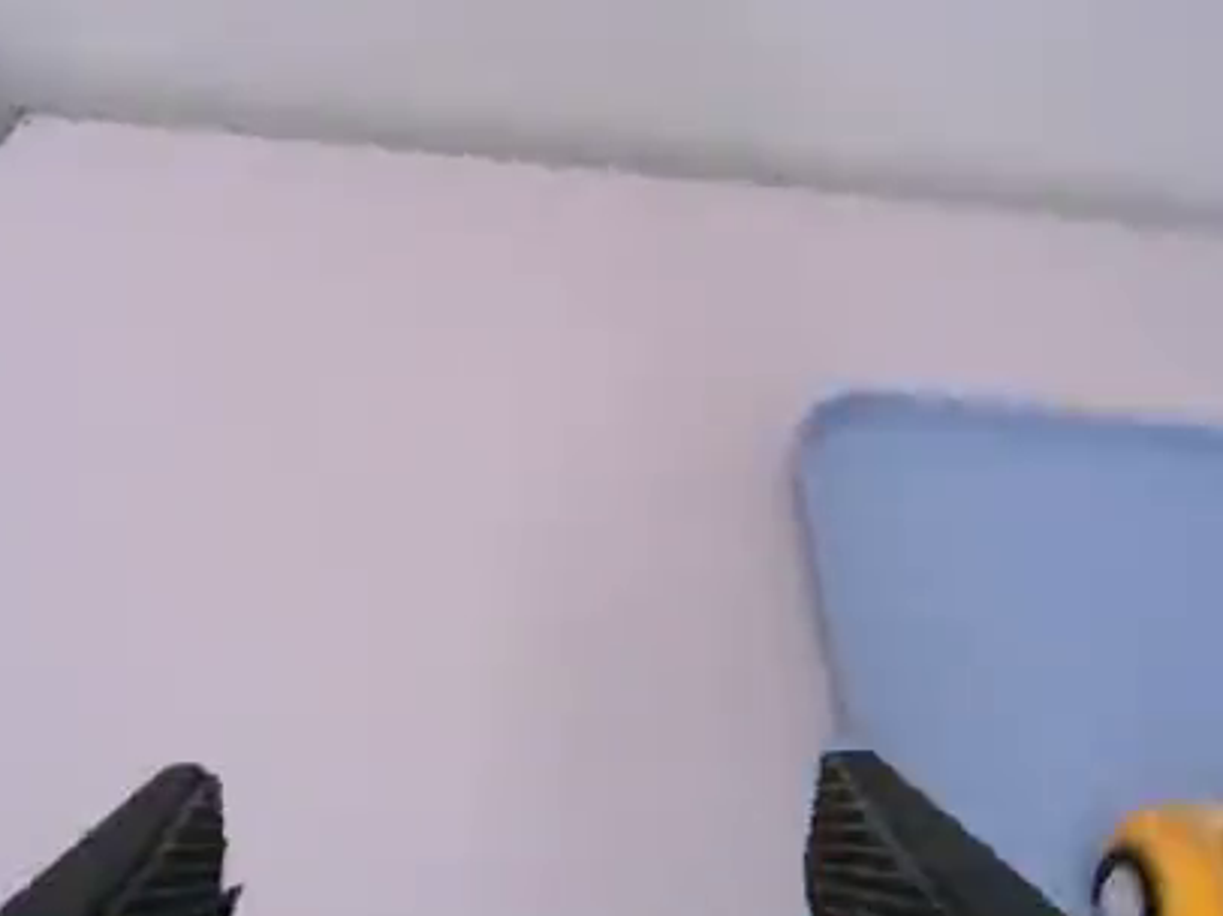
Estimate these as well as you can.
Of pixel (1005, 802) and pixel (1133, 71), pixel (1133, 71) is higher.
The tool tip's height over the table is 8 in.
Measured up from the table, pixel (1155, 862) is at 1 in.
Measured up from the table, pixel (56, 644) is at 0 in.
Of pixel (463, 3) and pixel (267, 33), pixel (267, 33) is lower.
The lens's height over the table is 11 in.
